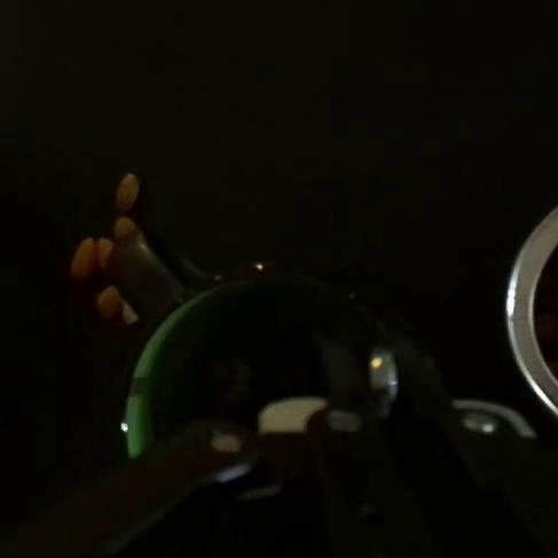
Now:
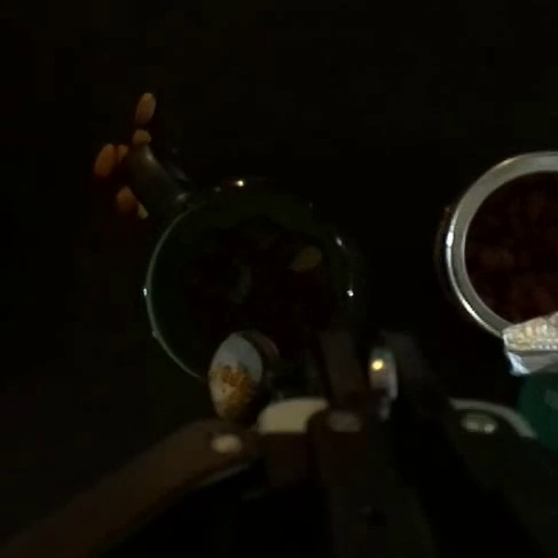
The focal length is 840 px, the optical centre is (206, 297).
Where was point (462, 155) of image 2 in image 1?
[527, 208]
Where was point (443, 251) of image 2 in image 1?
[508, 325]
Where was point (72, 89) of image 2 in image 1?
[47, 179]
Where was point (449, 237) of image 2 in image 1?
[510, 302]
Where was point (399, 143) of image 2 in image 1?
[442, 202]
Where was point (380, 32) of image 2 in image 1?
[405, 71]
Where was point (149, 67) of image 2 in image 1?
[132, 143]
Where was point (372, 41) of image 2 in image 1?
[396, 83]
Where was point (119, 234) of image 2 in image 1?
[104, 344]
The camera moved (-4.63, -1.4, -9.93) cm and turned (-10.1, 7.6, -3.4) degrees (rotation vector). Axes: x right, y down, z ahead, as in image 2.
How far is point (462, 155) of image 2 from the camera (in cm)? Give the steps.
In image 1: (527, 208)
Lens distortion: small
Without the rotation = (527, 208) rotated by (10.1, -7.6, 3.4) degrees = (422, 77)
Parallax in y = 77 - 155 = -78 px
Pixels from centre = 77 - 297 = -220 px
Depth = (focal length * move down - pixels from centre * move ahead) / parallax = (840 * (-1.4) - (-220) * (-9.93)) / (-78) = (-1176 - 2184.6) / (-78) = -3360.6 / (-78) = 43.1 cm
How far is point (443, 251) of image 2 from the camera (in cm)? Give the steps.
In image 1: (508, 325)
Lens distortion: small
Without the rotation = (508, 325) rotated by (10.1, -7.6, 3.4) degrees = (391, 192)
Parallax in y = 192 - 251 = -59 px
Pixels from centre = 192 - 297 = -105 px
Depth = (focal length * move down - pixels from centre * move ahead) / parallax = (840 * (-1.4) - (-105) * (-9.93)) / (-59) = (-1176 - 1042.65) / (-59) = -2218.65 / (-59) = 37.6 cm
